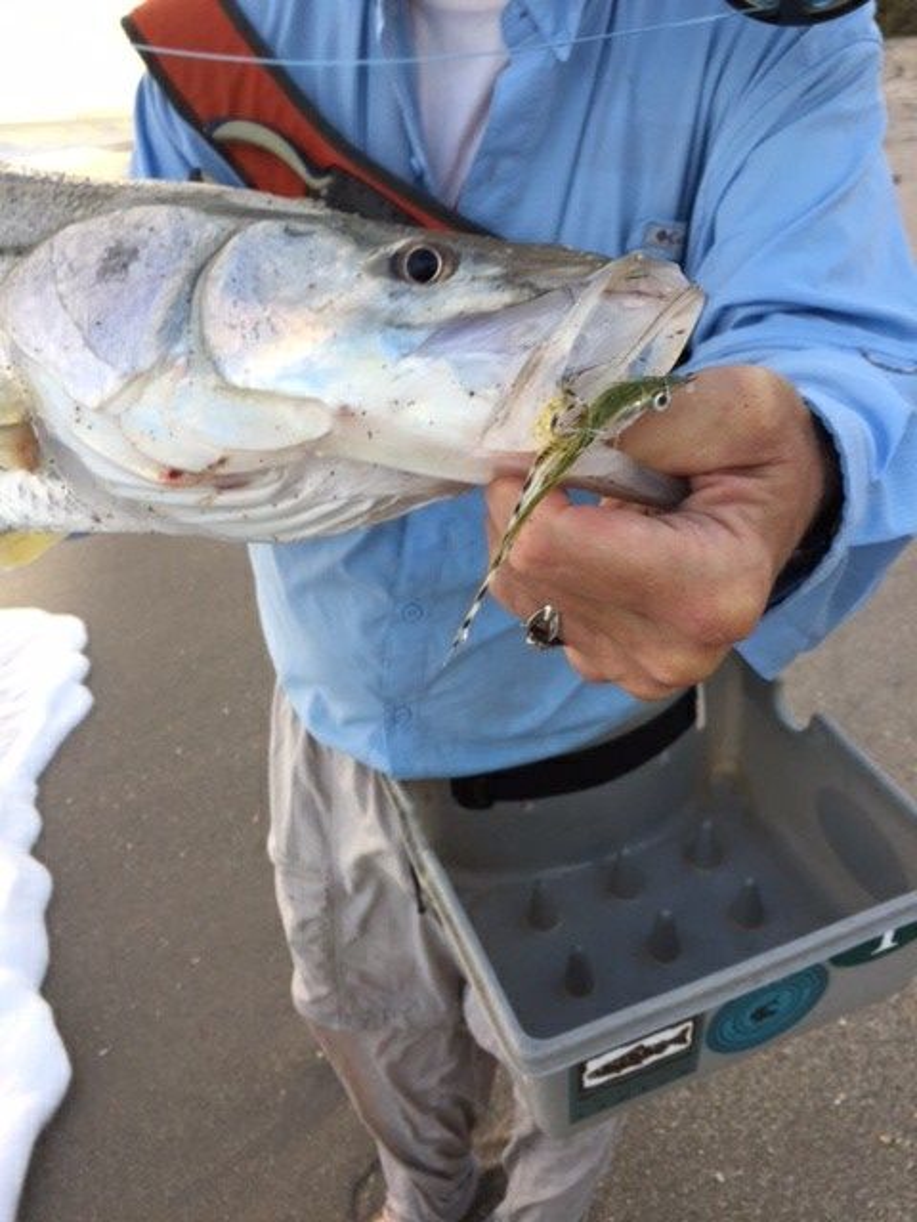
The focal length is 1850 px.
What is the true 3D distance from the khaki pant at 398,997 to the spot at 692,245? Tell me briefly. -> approx 0.75 m
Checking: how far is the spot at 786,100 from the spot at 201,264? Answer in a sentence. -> My estimate is 0.43 m.
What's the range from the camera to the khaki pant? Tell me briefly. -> Maybe 1.71 m.
